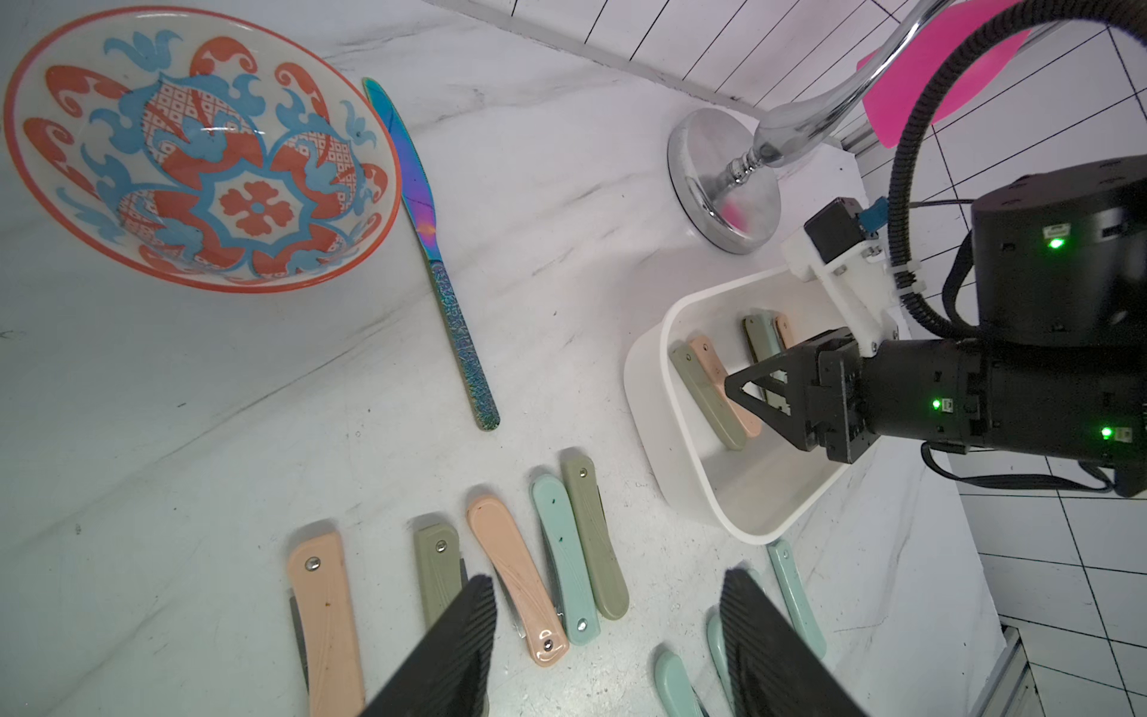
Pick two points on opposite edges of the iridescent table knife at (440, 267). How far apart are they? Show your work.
Physical size: about 22.3 cm
Edge pixels: (379, 84), (495, 427)
Size in pixels = sqrt((495 - 379)^2 + (427 - 84)^2) = 362 px
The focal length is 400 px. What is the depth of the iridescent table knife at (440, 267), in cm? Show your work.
Distance from the camera = focal length * physical size / size in pixels = 400 * 22.3 / 362 = 24.6 cm
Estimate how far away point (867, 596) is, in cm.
41.5
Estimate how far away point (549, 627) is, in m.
0.235
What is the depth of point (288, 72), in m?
0.194
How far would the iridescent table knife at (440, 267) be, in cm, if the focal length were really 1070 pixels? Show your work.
Distance from the camera = focal length * physical size / size in pixels = 1070 * 22.3 / 362 = 65.9 cm
